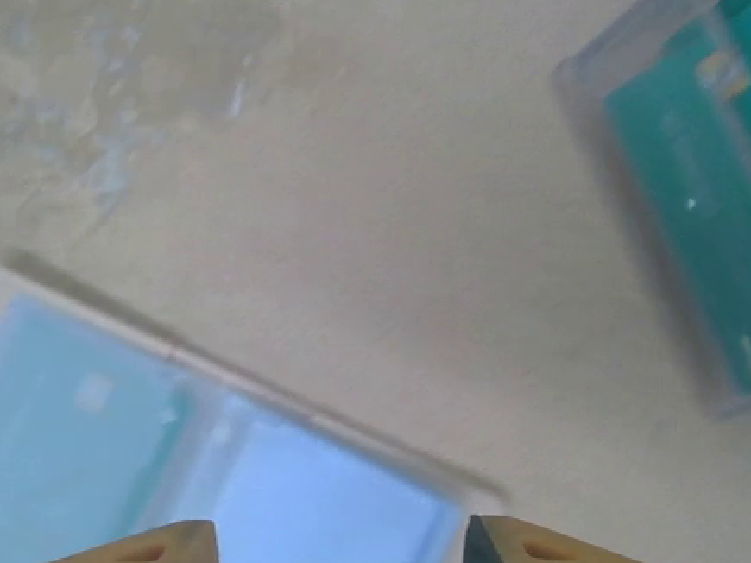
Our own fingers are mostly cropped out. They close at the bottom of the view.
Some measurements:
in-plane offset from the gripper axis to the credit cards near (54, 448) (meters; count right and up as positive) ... -0.084, -0.052
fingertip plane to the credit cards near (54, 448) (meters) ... 0.085
